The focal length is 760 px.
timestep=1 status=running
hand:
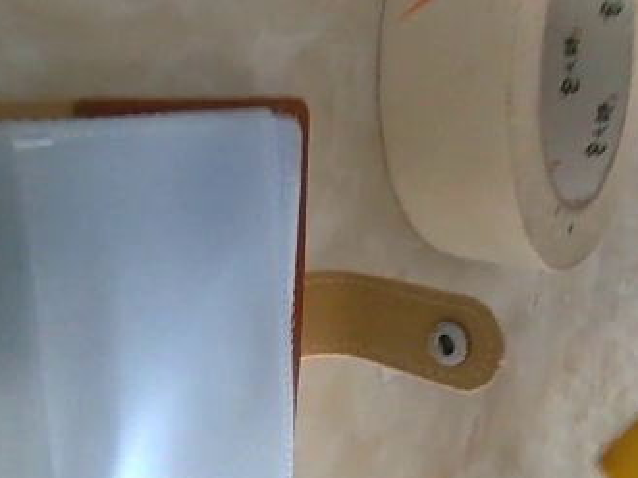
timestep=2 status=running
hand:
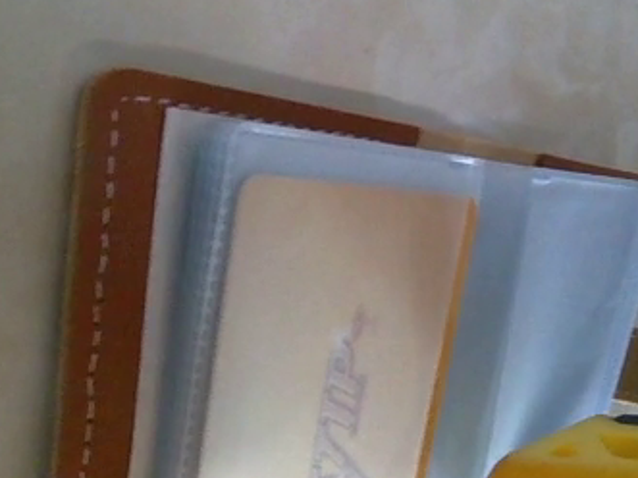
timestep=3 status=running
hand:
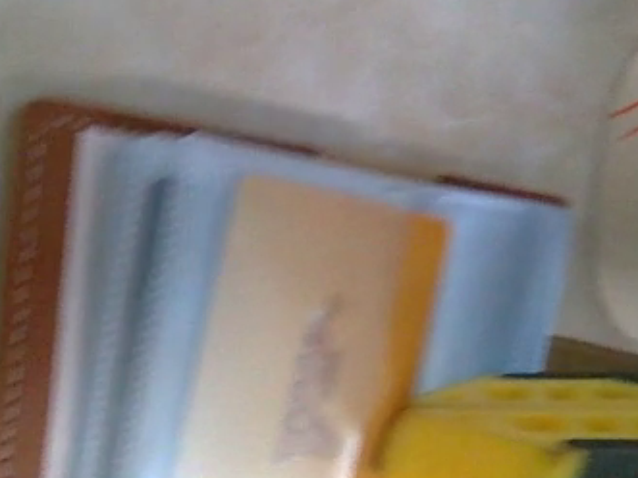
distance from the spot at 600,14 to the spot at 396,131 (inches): 4
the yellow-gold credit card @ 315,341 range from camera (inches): 6
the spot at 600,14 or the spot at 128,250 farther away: spot at 600,14
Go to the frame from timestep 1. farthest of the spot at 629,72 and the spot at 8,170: spot at 629,72
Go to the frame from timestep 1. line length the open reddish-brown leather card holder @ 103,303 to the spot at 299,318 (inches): 2
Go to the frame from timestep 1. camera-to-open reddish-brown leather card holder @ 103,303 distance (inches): 5
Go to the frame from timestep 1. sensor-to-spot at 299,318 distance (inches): 7
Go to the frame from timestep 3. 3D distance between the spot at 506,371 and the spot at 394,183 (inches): 3
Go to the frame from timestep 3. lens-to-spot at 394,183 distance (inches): 6
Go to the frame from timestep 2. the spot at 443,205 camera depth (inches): 5
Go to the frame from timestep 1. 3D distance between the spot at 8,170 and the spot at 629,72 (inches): 8
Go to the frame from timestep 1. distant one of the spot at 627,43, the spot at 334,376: spot at 627,43
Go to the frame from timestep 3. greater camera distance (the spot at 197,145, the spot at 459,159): spot at 459,159
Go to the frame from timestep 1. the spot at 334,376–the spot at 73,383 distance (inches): 4
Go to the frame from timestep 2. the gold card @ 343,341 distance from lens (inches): 5
